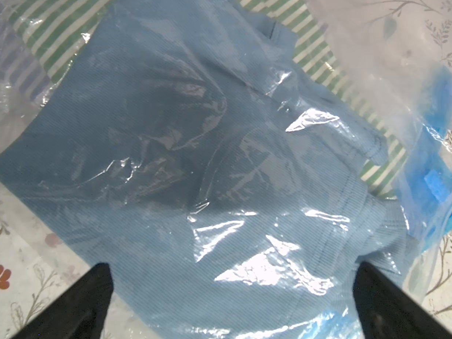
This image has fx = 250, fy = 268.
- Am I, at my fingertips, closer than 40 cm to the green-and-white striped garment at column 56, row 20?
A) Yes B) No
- A
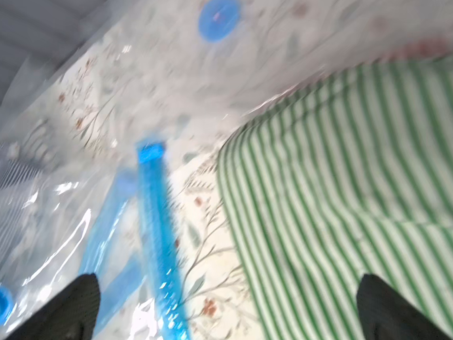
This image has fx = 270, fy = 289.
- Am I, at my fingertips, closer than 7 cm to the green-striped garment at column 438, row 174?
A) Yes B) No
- B
